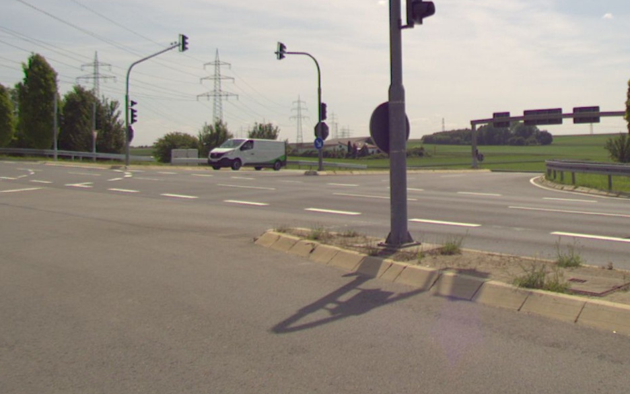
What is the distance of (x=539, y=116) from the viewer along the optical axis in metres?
72.9

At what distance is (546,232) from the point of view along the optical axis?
1050cm

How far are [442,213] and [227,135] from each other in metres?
63.5

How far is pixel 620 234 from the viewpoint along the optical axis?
1020 centimetres

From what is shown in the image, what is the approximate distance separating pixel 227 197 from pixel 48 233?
7890mm

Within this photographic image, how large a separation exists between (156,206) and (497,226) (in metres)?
7.92

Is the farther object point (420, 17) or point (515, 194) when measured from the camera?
point (515, 194)

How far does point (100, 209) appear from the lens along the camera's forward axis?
14914 millimetres

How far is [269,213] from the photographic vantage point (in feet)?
47.2

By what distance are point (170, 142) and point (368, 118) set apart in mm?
75614

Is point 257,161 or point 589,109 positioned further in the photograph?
point 589,109

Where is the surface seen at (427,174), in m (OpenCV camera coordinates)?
(6.64, -1.25, 39.19)

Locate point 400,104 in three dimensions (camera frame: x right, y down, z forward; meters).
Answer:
(0.98, -1.02, 7.52)

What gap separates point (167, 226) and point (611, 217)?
8.43 metres

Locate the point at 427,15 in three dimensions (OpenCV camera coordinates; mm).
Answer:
(1268, -1985, 7357)

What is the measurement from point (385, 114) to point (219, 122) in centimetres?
6967

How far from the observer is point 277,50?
115ft

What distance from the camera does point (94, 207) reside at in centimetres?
1579

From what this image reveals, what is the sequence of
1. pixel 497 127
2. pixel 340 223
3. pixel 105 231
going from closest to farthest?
pixel 105 231, pixel 340 223, pixel 497 127

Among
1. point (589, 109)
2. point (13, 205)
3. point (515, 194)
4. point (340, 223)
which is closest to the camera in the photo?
point (340, 223)

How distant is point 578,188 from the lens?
2160cm

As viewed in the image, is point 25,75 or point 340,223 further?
point 25,75

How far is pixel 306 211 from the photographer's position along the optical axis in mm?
14738
